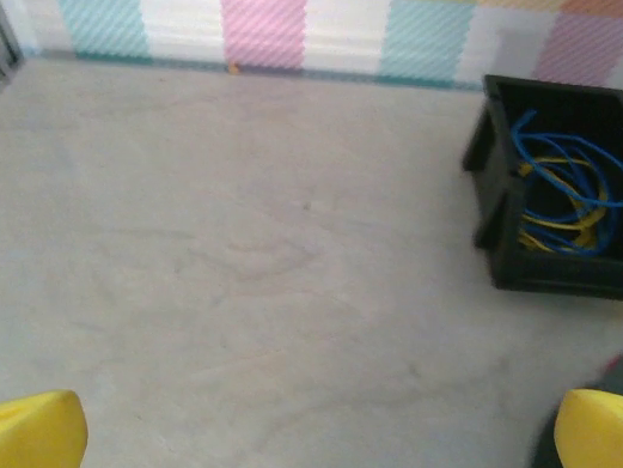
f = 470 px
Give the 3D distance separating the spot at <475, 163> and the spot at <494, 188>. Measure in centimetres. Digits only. 7
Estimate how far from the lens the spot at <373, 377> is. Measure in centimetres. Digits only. 30
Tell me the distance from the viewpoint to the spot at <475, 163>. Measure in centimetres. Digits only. 41
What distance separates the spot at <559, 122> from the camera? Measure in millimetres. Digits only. 405
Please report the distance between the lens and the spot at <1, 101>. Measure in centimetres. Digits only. 46
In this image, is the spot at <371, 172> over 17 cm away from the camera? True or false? true
